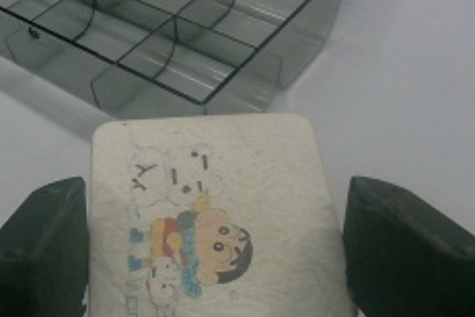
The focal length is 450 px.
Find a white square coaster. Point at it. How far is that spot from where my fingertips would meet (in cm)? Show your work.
Where the fingertips would meet: at (219, 239), depth: about 11.2 cm
White square coaster: at (216, 266), depth: about 8.9 cm
Forward = object depth - fingertip depth = 8.9 - 11.2 = -2.3 cm
Right of the fingertips: about -0.2 cm
Down from the fingertips: about 0.4 cm
Straight-line distance = sqrt(forward^2 + right^2 + down^2) = sqrt((-2.3)^2 + (-0.2)^2 + 0.4^2) = 2.3 cm
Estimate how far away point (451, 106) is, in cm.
21.4
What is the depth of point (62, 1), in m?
0.263
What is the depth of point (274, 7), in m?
0.258
